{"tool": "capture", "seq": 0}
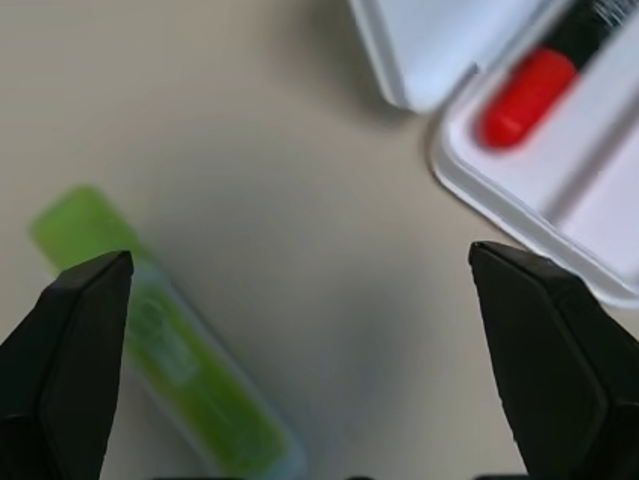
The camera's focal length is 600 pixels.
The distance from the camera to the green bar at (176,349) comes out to 17.1 cm.
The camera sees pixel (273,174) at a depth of 19.6 cm.
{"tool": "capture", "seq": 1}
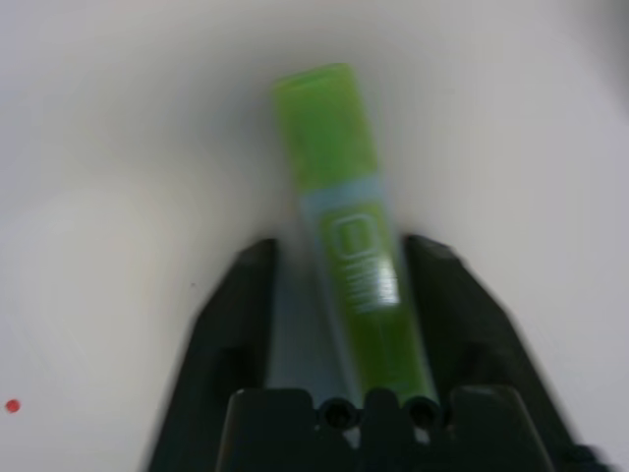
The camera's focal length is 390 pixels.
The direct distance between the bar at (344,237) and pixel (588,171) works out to 7.9 cm.
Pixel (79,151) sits 12.1 cm from the camera.
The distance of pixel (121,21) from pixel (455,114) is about 10.9 cm.
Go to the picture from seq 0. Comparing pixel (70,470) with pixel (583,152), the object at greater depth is pixel (583,152).
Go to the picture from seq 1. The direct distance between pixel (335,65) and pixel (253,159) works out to 3.9 cm.
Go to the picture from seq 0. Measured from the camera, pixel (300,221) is 19.2 cm away.
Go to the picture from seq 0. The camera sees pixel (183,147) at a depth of 19.7 cm.
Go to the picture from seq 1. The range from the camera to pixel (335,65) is 11.9 cm.
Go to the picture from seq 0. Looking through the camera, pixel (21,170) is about 19.2 cm away.
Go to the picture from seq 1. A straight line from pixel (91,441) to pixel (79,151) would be 9.4 cm long.
